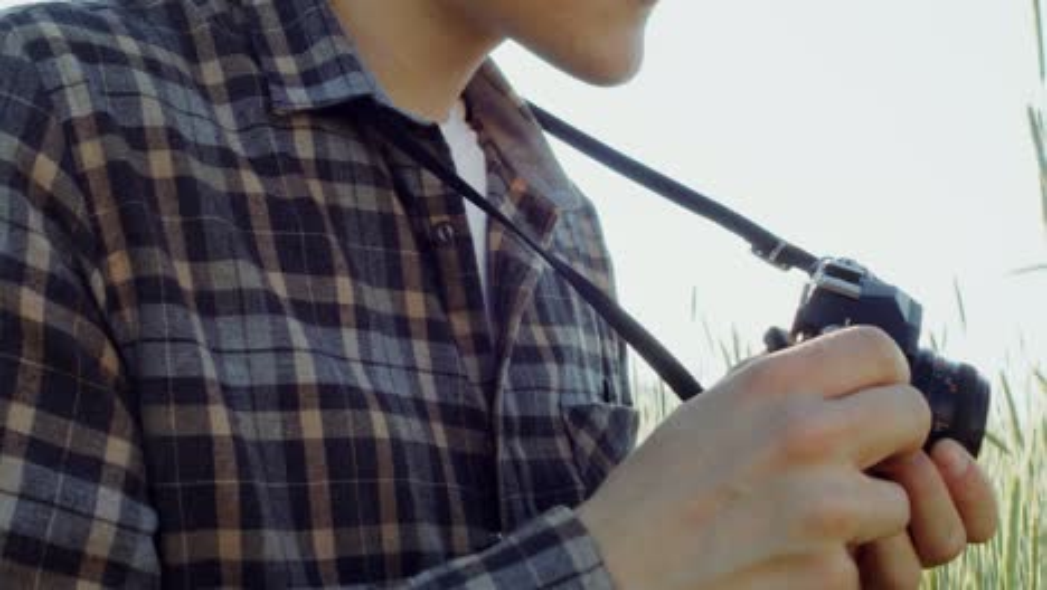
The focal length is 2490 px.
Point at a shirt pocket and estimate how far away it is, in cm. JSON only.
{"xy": [598, 436], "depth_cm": 144.4}
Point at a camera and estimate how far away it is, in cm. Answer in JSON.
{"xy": [902, 325], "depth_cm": 124.0}
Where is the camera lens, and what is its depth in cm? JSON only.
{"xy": [951, 398], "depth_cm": 122.2}
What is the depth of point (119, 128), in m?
1.252
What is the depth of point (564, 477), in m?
1.382
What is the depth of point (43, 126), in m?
1.213
